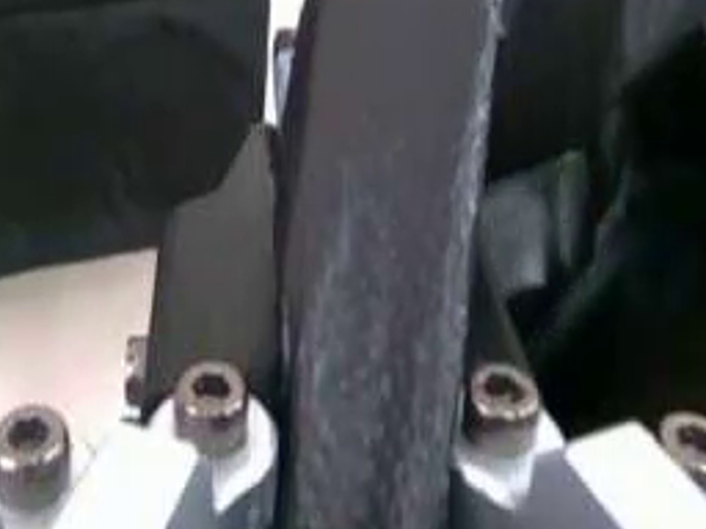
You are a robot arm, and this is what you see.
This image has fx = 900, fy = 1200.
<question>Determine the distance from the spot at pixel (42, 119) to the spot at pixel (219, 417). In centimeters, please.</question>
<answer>40.9</answer>
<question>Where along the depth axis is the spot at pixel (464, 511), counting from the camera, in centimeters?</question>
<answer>8.7</answer>
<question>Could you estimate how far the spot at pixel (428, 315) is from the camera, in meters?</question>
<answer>0.089</answer>
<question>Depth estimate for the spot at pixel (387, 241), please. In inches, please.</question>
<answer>3.6</answer>
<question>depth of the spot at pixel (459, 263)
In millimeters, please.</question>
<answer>91</answer>
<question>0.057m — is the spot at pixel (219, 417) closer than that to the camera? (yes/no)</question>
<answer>No.</answer>
